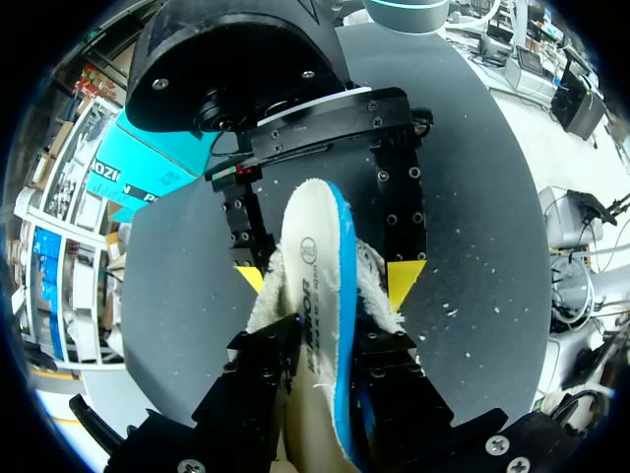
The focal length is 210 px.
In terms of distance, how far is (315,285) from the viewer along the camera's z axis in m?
0.09

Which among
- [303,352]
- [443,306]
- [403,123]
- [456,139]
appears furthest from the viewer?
[456,139]

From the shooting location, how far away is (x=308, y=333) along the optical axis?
0.10 metres

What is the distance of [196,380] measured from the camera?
0.542ft

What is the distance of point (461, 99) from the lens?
15.1 centimetres

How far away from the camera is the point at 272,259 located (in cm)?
12.1

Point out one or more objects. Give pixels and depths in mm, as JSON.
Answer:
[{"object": "insole", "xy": [304, 246], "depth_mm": 99}]

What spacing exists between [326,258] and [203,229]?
0.18 m

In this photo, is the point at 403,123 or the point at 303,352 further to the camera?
the point at 303,352

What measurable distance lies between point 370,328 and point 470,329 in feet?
0.29

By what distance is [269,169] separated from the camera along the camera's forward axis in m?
0.19

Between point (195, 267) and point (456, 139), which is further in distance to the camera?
point (195, 267)

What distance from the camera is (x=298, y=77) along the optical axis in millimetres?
65

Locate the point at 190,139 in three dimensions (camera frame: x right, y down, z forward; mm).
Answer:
(-178, -140, 219)

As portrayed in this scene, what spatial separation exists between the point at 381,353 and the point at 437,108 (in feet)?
0.73

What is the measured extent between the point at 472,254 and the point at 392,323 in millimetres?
87

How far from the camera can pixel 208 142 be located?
249 mm

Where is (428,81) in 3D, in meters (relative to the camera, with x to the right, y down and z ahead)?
(0.130, -0.193, 0.168)
